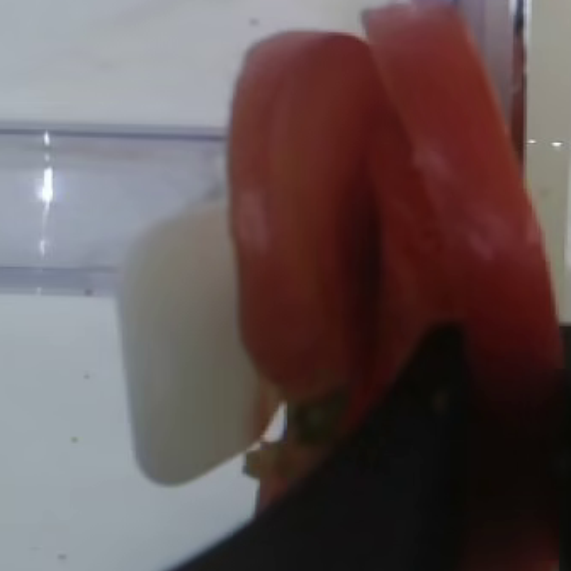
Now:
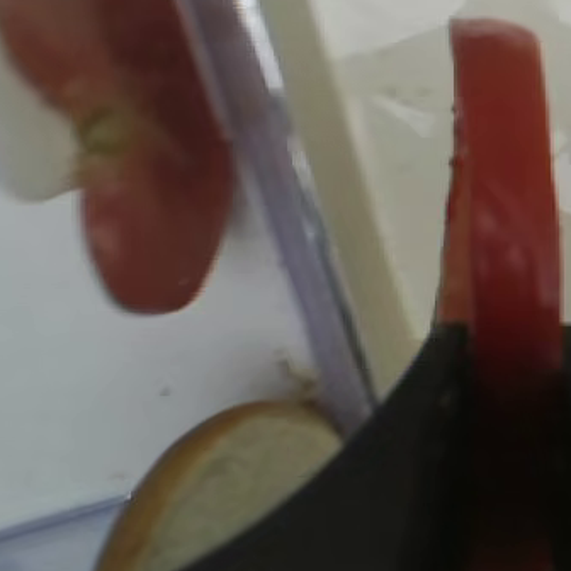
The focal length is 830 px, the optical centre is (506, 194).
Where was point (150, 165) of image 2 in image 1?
hidden
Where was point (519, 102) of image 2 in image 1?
moved
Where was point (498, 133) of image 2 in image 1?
moved
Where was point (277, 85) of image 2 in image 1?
hidden
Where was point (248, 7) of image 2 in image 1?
hidden
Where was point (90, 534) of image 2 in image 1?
out of view
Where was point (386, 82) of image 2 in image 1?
out of view
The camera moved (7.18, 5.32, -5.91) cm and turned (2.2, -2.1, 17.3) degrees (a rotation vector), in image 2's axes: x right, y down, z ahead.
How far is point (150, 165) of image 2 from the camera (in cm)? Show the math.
Match in image 1: hidden, so can't triangulate
Depth by eye ≈ 18.0 cm
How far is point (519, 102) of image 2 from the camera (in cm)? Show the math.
Match in image 1: it moved, so can't triangulate
Depth by eye ≈ 10.7 cm
